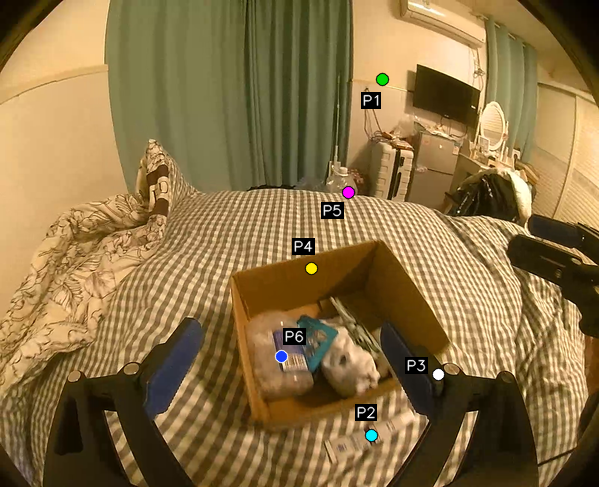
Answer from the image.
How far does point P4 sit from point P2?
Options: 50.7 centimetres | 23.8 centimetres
23.8 centimetres
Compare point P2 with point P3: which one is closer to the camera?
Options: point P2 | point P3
point P3
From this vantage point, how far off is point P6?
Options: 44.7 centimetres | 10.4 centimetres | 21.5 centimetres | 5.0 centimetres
21.5 centimetres
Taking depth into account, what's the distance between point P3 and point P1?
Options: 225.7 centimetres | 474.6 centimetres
225.7 centimetres
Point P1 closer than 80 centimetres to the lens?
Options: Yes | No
No
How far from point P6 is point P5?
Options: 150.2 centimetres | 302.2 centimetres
150.2 centimetres
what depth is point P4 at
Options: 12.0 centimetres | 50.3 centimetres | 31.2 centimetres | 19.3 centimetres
31.2 centimetres
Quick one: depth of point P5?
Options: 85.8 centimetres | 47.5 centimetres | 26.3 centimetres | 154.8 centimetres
154.8 centimetres
